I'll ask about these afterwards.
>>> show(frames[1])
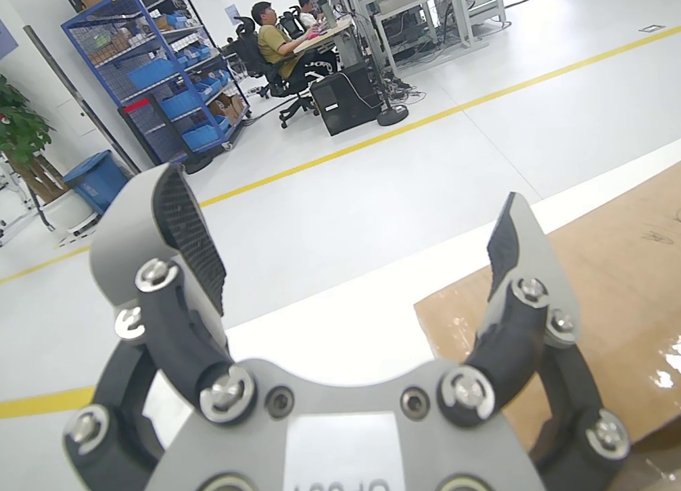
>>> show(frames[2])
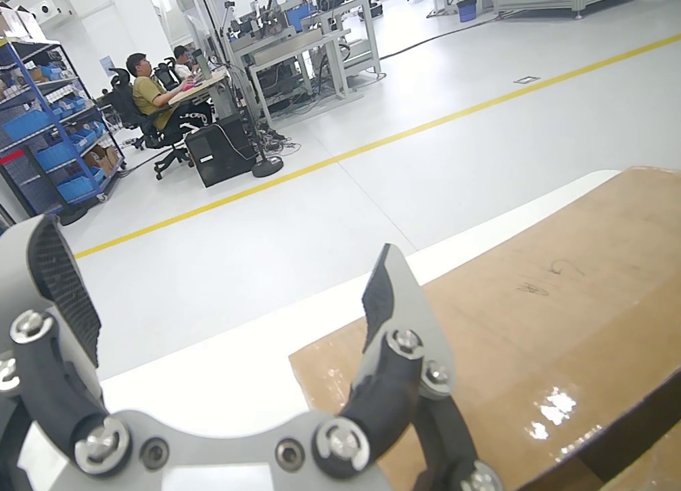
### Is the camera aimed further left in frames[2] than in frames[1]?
No

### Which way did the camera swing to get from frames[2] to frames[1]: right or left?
Left

